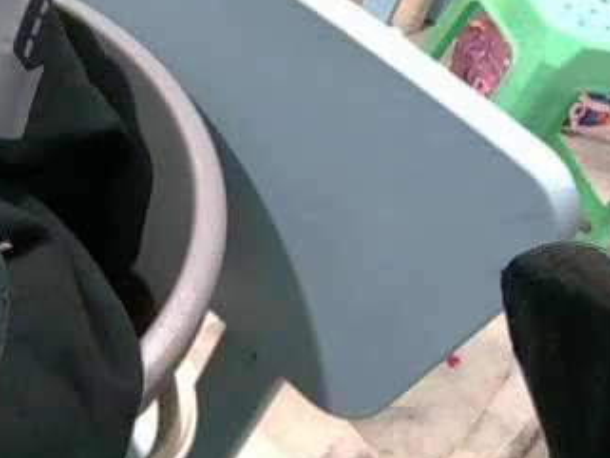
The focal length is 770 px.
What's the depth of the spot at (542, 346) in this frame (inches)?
From where the picture was taken, the spot at (542, 346) is about 3.9 in away.
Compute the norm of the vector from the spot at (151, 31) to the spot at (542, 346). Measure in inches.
From the spot at (151, 31) to the spot at (542, 346) it is 14.3 in.
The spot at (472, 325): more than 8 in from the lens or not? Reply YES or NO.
YES.
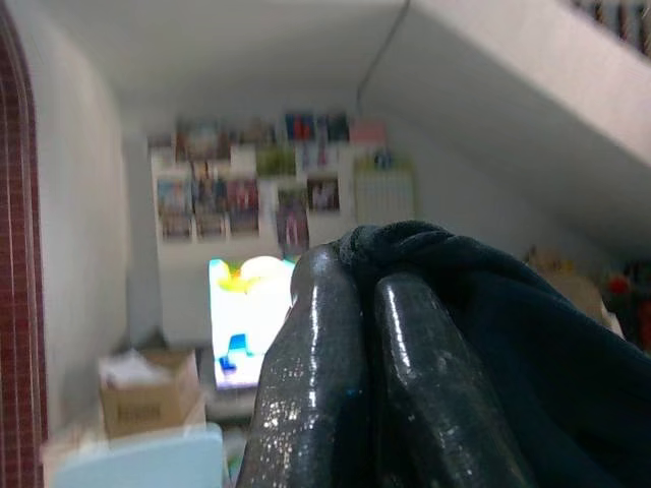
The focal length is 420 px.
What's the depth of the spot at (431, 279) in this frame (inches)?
From where the picture was taken, the spot at (431, 279) is about 3.5 in away.
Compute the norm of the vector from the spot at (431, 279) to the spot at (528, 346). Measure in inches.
From the spot at (431, 279) to the spot at (528, 346) it is 1.0 in.
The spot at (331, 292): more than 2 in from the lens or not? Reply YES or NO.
YES.
